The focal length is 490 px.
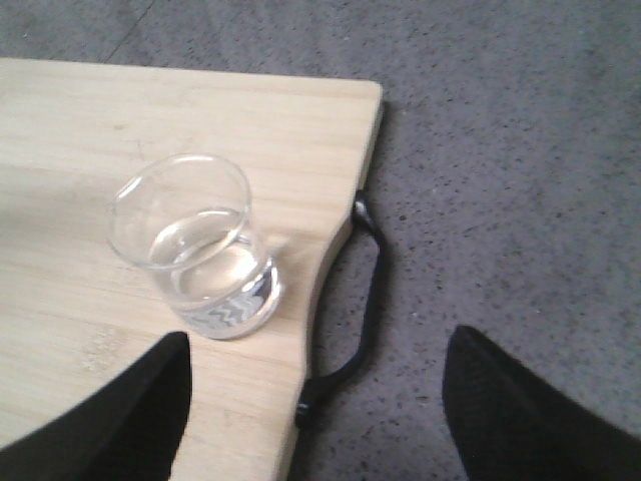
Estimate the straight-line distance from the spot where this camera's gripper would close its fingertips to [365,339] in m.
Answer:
0.08

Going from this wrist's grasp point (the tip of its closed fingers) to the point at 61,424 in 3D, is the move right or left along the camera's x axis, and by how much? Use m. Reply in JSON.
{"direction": "left", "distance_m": 0.041}

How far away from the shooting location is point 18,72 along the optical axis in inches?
13.10

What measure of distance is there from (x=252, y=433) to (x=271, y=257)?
74mm

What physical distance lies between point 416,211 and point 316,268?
0.215 feet

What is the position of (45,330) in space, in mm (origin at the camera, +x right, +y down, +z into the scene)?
(-117, 42, 207)

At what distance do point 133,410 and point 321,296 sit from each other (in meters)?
0.14

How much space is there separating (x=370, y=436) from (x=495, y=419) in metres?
0.10

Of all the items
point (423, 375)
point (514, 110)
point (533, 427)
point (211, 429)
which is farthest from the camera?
point (514, 110)

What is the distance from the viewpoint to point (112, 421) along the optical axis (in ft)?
0.25

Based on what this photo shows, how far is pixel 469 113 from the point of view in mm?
286

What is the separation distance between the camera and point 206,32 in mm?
374

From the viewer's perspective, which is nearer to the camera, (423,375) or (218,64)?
(423,375)

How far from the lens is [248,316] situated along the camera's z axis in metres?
0.19

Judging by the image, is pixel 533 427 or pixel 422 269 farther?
pixel 422 269

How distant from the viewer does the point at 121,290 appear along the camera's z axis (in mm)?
215

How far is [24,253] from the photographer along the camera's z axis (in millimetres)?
236

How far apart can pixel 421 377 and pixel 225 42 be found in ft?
0.92

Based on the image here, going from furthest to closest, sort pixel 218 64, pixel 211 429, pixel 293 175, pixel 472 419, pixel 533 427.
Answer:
pixel 218 64 → pixel 293 175 → pixel 211 429 → pixel 472 419 → pixel 533 427

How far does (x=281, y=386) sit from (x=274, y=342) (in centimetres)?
1.8

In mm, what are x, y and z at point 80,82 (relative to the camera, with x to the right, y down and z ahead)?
(-157, -95, 319)

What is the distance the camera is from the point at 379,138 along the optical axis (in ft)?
0.92

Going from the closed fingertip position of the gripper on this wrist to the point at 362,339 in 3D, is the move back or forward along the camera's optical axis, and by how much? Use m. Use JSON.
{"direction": "forward", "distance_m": 0.075}

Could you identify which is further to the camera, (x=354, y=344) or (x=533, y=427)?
(x=354, y=344)

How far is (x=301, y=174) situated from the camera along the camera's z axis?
24.5 centimetres

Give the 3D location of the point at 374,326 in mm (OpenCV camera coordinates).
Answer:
(21, 41, 209)

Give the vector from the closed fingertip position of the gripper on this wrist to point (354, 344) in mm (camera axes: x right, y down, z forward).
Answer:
(12, 16, 87)
